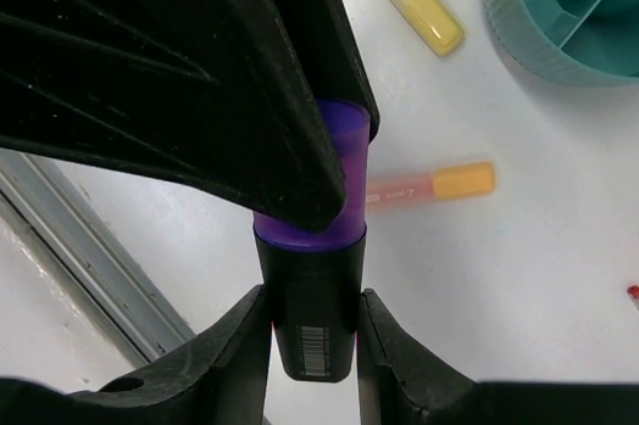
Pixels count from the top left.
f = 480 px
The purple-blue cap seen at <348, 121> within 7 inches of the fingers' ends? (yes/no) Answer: Yes
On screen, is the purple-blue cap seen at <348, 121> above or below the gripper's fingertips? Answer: Above
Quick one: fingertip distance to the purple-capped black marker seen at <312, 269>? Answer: 3.3 centimetres
